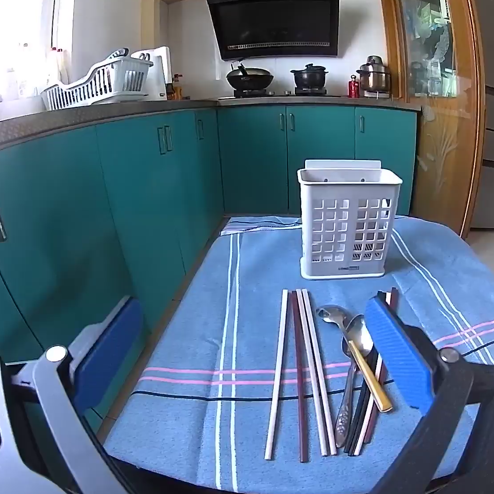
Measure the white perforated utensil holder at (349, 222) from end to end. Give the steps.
Physical size: about 18.6 cm
Edge pixels: (349, 159), (349, 278)
Apparent size = 278 - 159 = 119 px
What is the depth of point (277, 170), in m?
1.679
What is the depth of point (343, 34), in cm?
168.9
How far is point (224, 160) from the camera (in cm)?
169.2
